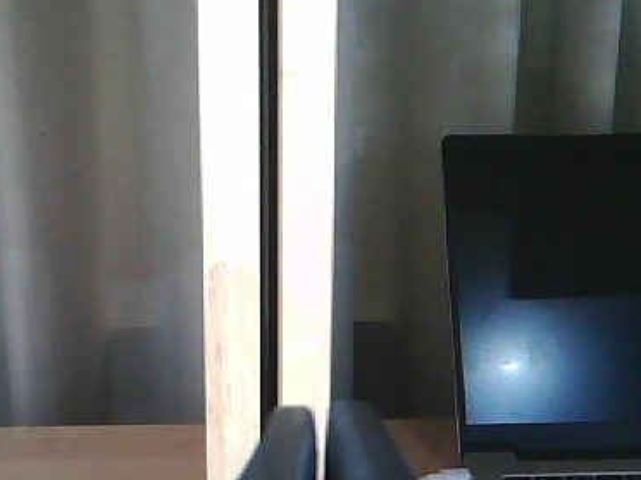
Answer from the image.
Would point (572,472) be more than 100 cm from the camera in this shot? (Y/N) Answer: N.
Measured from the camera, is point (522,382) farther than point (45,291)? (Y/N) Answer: N.
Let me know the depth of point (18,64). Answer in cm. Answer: About 62.0 cm.
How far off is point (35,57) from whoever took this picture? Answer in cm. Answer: About 62.1 cm.
